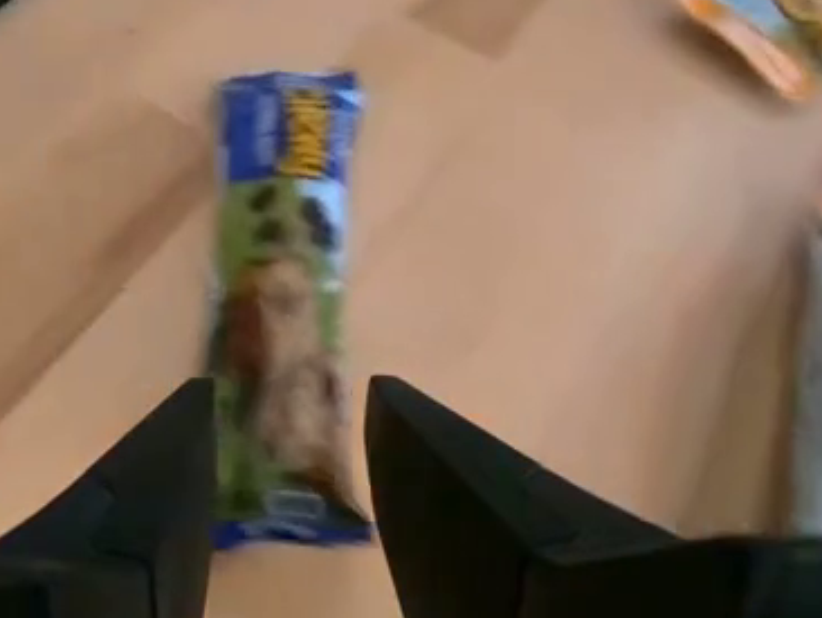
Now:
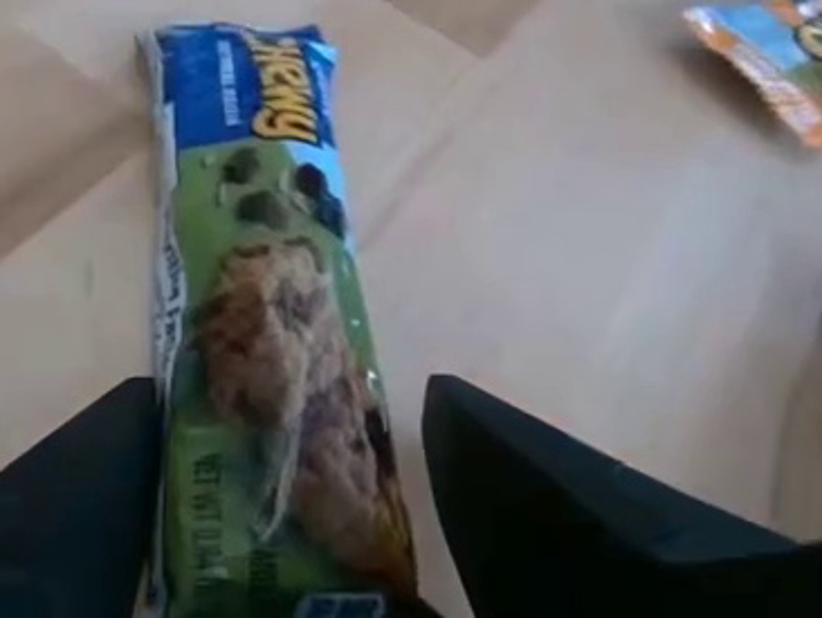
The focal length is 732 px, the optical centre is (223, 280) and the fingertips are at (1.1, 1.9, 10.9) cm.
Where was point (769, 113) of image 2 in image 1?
[753, 74]
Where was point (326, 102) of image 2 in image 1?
[340, 143]
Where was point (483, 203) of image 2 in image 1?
[496, 181]
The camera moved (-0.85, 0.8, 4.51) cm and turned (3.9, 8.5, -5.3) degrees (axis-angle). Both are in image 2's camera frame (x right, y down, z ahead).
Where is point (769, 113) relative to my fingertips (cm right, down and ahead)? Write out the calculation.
In image 1: (753, 74)
Lens distortion: small
With the camera's turn undone = (753, 74) rotated by (-3.9, -8.5, 5.3) degrees = (609, 182)
Shift in x = 609 - 769 = -160 px
Pixels from centre = 609 - 223 = 386 px
Depth = (focal length · move right - pixels from centre · move ahead) / shift = (732 · (-0.85) - 386 · 4.51) / (-160) = (-622.2 - 1740.86) / (-160) = -2363.06 / (-160) = 14.8 cm
Right of the camera ≈ 11.2 cm
Down from the camera ≈ -3.4 cm
Offset = (right, down, depth) - fingertips = (11.2, -3.4, 14.8) - (1.1, 1.9, 10.9) = (10.1, -5.3, 3.9) cm
Between the fingers? no
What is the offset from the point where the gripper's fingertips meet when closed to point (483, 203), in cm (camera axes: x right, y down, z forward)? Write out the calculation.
In image 1: (496, 181)
Lens distortion: small
With the camera's turn undone = (496, 181) rotated by (-3.9, -8.5, 5.3) degrees = (382, 254)
Shift in x = 382 - 483 = -101 px
Pixels from centre = 382 - 223 = 159 px
Depth = (focal length · move right - pixels from centre · move ahead) / shift = (732 · (-0.85) - 159 · 4.51) / (-101) = (-622.2 - 717.09) / (-101) = -1339.29 / (-101) = 13.3 cm
Right of the camera = (x - centre x) · depth / focal length = (483 - 223) · 13.3 / 732 = 4.7 cm
Down from the camera = (y - centre y) · depth / focal length = (203 - 280) · 13.3 / 732 = -1.4 cm
Offset = (right, down, depth) - fingertips = (4.7, -1.4, 13.3) - (1.1, 1.9, 10.9) = (3.6, -3.3, 2.4) cm
Between the fingers? no
